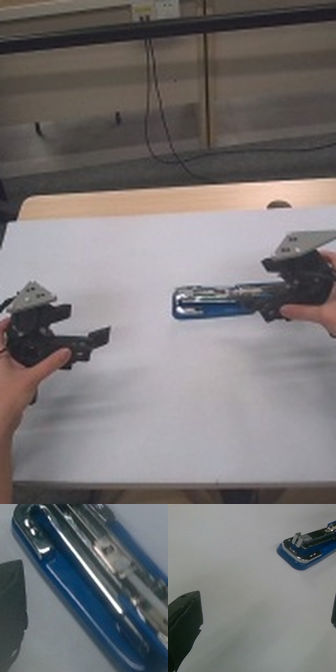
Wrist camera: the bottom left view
Tell me the distance from the viewpoint to the spot at [56, 633]. Answer in mm.
175
Quick one: depth of the spot at [44, 669], in mm?
165
From the camera, how far is the blue stapler at [114, 603], in mm?
158
